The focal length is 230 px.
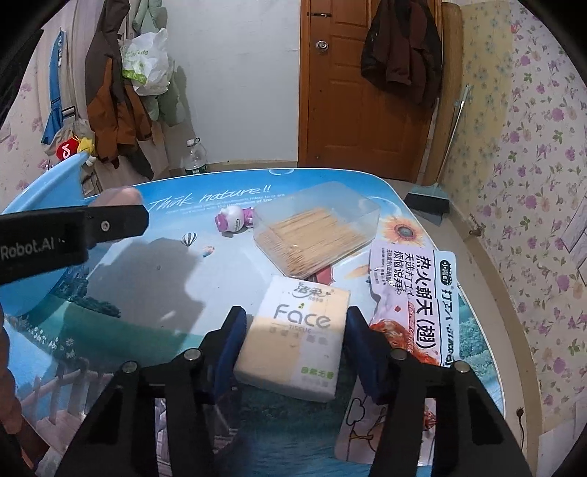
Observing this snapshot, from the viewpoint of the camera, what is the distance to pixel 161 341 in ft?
0.378

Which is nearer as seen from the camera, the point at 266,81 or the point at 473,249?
the point at 473,249

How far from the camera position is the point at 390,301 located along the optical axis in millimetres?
128

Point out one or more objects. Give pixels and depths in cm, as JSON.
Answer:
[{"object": "toothpick box", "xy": [316, 228], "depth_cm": 18.4}, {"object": "Face tissue pack", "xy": [297, 338], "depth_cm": 10.2}, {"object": "snack pouch", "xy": [415, 294], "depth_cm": 13.8}]

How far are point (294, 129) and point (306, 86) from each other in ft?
1.037

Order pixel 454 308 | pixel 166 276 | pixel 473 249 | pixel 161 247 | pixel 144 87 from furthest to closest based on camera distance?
pixel 473 249, pixel 144 87, pixel 161 247, pixel 166 276, pixel 454 308

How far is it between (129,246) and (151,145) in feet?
4.687

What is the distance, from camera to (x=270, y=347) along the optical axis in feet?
0.320

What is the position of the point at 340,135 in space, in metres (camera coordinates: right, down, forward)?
(0.307, -0.766, 1.315)

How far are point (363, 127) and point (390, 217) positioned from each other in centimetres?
134.4

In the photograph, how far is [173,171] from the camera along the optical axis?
149.8cm

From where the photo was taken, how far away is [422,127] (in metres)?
1.189

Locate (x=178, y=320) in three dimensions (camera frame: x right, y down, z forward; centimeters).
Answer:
(-7.6, 4.5, 12.8)

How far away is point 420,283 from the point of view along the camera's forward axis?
145mm

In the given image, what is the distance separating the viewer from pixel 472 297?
77.0cm

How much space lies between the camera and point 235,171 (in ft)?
0.970

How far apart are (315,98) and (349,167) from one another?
550 mm
